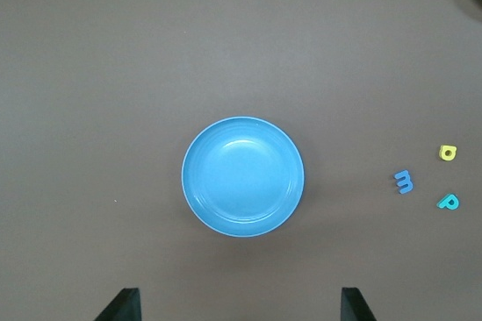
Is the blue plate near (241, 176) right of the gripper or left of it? left
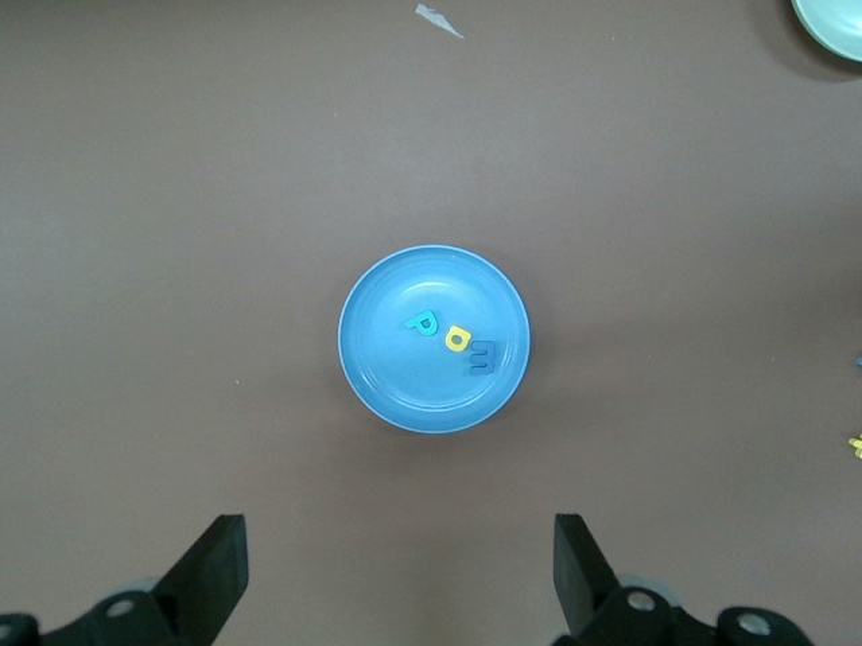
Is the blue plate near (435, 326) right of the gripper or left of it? right
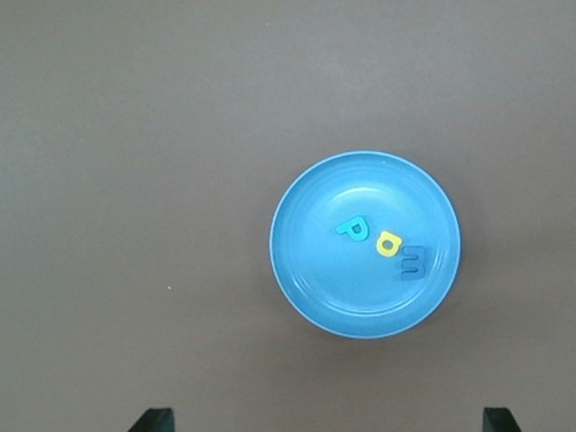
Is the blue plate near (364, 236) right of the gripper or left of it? right
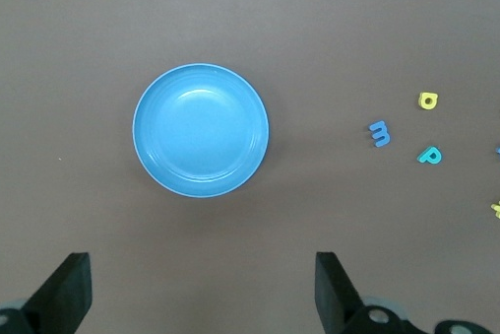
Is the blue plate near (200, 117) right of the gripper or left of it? left
